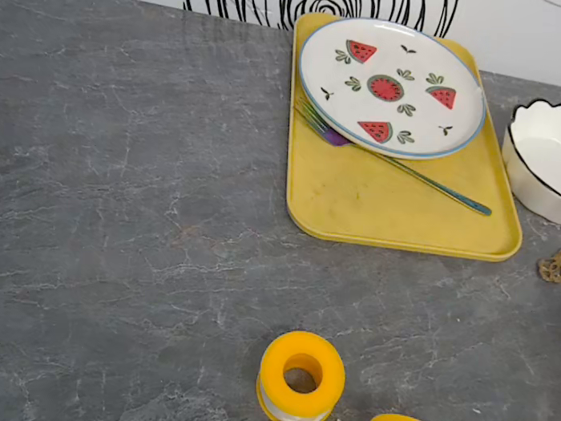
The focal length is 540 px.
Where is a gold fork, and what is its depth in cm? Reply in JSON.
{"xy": [554, 266], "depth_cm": 49.9}
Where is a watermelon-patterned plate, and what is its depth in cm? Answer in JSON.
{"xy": [393, 89], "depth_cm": 58.4}
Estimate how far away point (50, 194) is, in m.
0.426
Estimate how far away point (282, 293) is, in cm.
42.2
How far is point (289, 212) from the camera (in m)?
0.460
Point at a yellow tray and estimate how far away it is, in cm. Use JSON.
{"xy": [356, 200], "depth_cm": 49.2}
